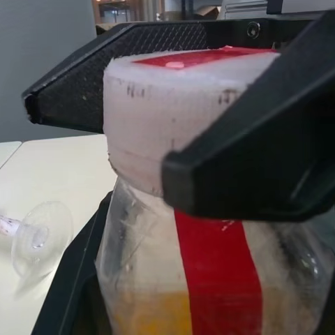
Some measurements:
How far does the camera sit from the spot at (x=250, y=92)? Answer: 2.4 in
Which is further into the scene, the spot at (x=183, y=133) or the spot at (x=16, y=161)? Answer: The spot at (x=16, y=161)
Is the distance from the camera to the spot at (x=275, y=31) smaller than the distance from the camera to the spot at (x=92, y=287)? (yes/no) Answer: No
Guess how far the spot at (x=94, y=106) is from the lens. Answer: 2.6 in
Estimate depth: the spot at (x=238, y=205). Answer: 2.2 in
